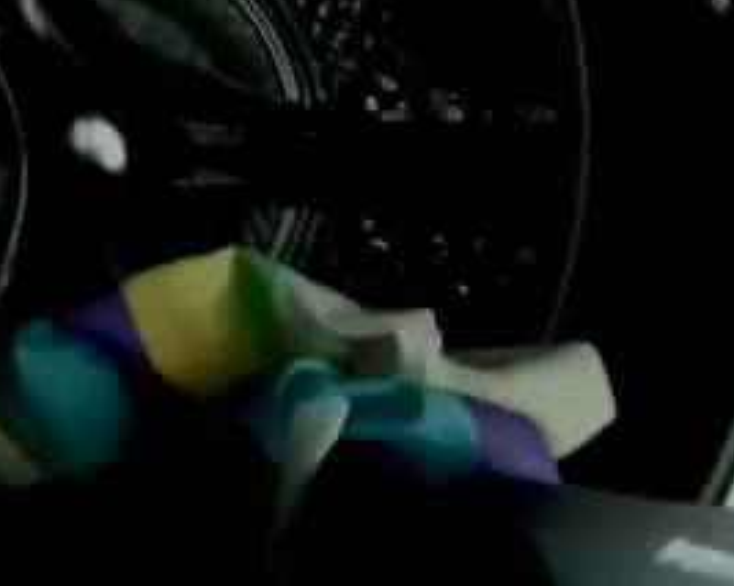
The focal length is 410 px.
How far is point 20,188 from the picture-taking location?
0.280m

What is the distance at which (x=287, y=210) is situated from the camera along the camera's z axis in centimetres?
50.2

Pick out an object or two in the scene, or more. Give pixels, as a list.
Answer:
- cloth [243,350]

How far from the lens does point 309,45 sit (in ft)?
1.403

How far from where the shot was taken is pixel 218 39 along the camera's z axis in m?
0.389

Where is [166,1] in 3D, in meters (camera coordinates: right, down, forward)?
(-0.203, -0.308, 0.336)

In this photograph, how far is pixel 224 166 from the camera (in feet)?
1.450

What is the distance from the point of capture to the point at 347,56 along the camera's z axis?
38.8cm

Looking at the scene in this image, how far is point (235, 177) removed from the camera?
45.3 cm

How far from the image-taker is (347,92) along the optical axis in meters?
0.419
